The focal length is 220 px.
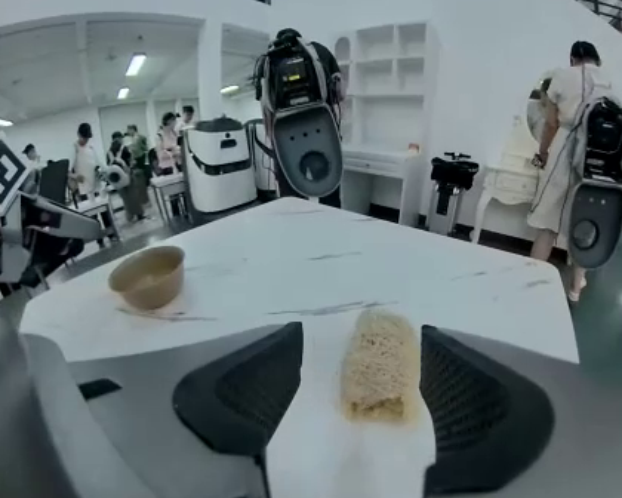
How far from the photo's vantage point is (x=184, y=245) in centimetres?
46.1

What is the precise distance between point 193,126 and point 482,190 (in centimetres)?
265.4

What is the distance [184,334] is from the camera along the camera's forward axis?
26.3 centimetres

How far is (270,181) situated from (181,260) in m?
2.28

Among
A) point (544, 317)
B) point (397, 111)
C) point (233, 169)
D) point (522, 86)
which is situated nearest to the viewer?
point (544, 317)

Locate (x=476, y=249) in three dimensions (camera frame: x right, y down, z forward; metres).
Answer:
(0.300, 0.010, 0.342)

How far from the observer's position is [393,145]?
6.354 feet

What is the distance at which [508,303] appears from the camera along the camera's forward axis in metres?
0.23

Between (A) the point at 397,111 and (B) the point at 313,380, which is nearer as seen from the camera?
(B) the point at 313,380

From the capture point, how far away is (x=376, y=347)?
0.17 m

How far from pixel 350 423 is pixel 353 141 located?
228.3 cm

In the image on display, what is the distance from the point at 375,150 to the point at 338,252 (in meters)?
1.62

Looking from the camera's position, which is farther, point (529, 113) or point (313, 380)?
point (529, 113)

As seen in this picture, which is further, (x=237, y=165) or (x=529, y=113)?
(x=237, y=165)

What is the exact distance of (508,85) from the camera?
1.04 m

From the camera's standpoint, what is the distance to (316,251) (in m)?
0.40

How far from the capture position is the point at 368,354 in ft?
0.56

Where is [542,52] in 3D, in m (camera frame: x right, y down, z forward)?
(1.744, -1.512, 0.726)

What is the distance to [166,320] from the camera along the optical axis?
0.28 meters

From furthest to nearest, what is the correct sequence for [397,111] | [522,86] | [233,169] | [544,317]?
[233,169] → [397,111] → [522,86] → [544,317]

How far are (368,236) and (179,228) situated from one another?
2619 millimetres

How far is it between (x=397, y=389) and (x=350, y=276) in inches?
7.72

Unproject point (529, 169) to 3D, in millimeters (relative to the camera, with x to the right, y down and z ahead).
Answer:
(1599, -549, 1090)
